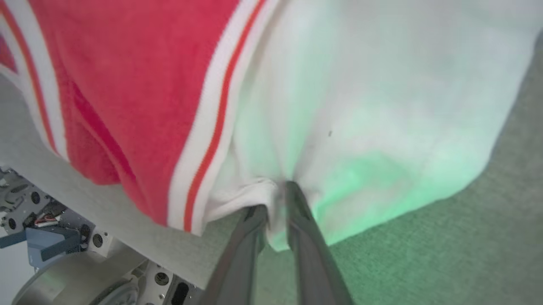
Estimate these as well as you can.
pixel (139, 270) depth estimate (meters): 0.36
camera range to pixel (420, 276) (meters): 0.09
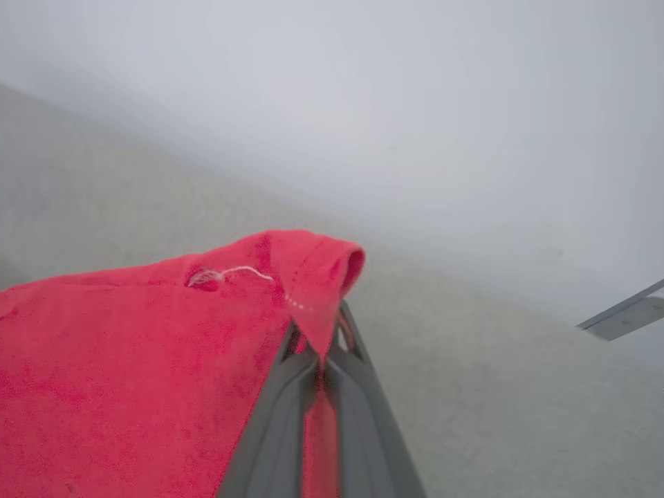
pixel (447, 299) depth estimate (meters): 0.31
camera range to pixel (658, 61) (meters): 0.26
